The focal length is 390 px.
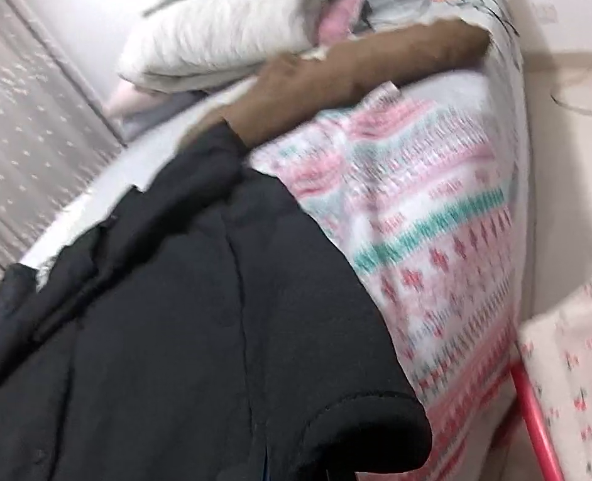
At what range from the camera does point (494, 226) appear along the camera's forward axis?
1.006 ft

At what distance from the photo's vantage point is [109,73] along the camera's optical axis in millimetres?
2391

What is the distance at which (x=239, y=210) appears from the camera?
36.5 cm

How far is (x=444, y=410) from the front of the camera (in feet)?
0.64

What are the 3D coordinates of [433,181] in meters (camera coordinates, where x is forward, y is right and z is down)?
(0.298, 0.110, -0.052)

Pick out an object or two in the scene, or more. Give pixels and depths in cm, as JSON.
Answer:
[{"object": "black cloth", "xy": [162, 364], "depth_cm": 25.0}, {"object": "white rolled quilt", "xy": [225, 31], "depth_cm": 135.1}, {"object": "brown garment", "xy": [350, 69], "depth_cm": 54.2}]

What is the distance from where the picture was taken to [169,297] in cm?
32.0

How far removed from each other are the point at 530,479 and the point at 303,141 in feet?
1.90

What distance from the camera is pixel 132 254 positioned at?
0.42m

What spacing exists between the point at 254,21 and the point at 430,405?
4.853ft

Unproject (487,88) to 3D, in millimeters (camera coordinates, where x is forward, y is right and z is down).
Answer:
(447, 250, -219)

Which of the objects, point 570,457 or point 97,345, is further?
point 97,345

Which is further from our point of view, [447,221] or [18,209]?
[18,209]

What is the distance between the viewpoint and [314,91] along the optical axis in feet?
1.81

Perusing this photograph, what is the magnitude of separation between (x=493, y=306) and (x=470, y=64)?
396mm

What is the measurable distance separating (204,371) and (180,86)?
159.1 centimetres

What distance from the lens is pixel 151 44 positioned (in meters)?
1.42

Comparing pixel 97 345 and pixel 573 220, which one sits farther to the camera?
pixel 573 220
